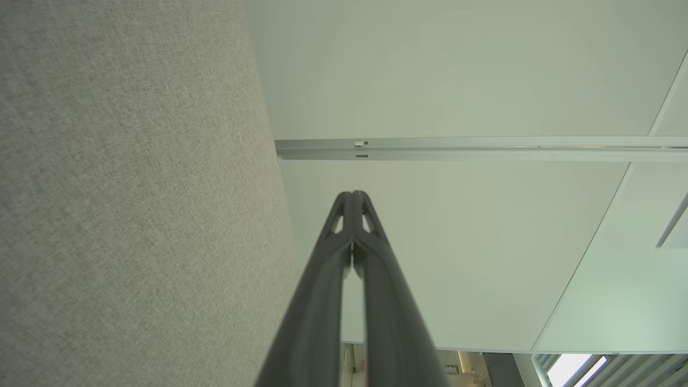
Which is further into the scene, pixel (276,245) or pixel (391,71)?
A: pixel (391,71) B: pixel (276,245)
A

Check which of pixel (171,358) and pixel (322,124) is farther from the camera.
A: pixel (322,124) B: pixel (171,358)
A

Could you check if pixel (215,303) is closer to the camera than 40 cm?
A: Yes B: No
A

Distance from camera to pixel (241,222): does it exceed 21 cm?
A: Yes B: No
A

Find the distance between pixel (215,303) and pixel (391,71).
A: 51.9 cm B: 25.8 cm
A

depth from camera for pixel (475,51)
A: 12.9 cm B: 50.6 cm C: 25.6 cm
B

